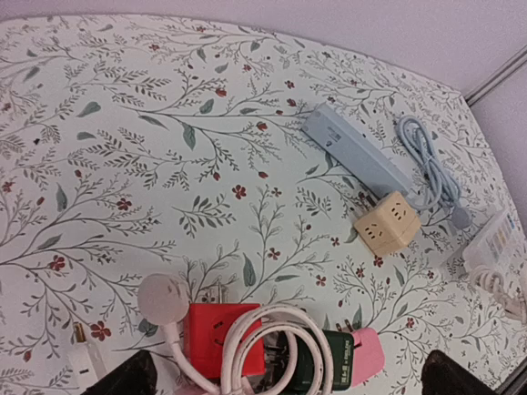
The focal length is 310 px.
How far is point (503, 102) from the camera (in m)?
0.710
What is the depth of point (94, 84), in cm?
31.6
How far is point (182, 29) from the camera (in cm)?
41.0
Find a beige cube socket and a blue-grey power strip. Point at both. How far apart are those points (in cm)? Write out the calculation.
Beige cube socket: at (387, 229), depth ≈ 35.2 cm
Blue-grey power strip: at (326, 127), depth ≈ 39.6 cm
Offset in the image plane ≈ 14.7 cm
Depth offset = 39.6 - 35.2 = 4.4 cm
Total distance = sqrt(offset in the image plane^2 + depth offset^2) = sqrt(14.7^2 + 4.4^2) = 15.3 cm
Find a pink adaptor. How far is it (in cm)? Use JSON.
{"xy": [369, 354], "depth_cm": 31.6}
